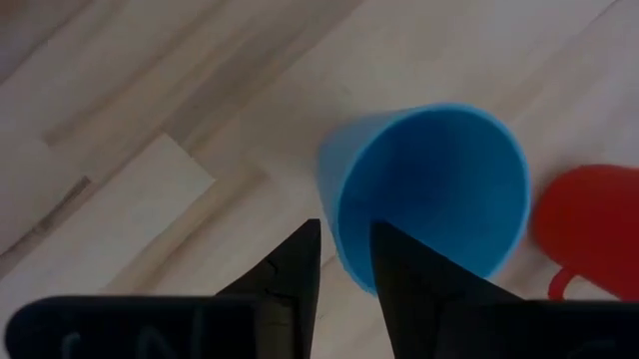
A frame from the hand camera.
[request] Tell me if the red cup is up or down from the handle in this photo.
[reply] up
[request] Would the gripper need to travel left to come in line with the red cup, which stays still? (Y/N)
[reply] N
[request] Is the end effector's horizontal position to the right of the handle? (Y/N)
[reply] N
